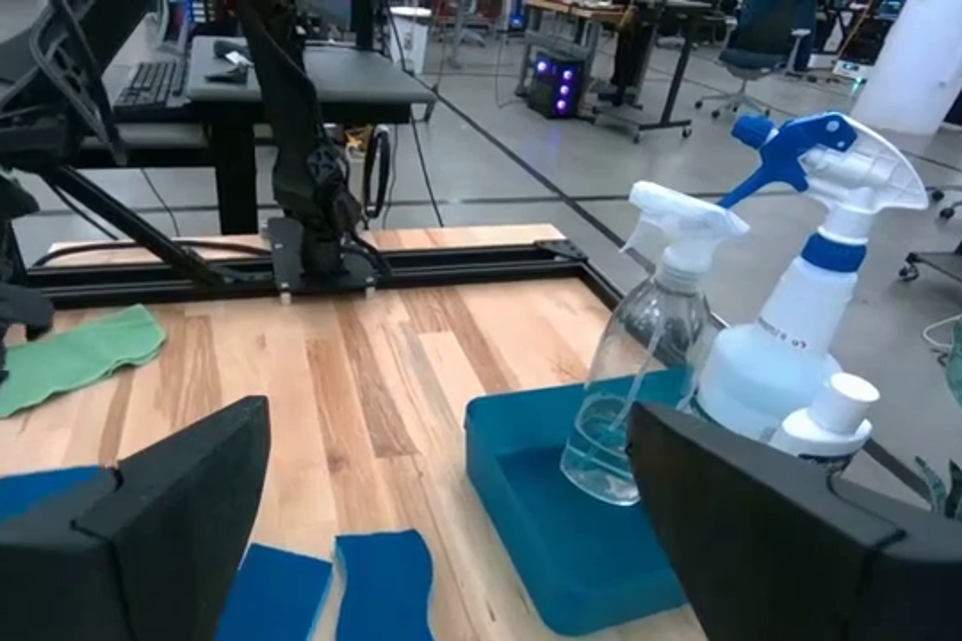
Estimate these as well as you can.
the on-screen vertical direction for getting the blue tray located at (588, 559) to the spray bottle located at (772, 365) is up
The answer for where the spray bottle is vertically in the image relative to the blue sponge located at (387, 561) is up.
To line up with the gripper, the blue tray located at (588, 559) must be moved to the left in this image.
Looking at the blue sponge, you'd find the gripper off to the right in this shot.
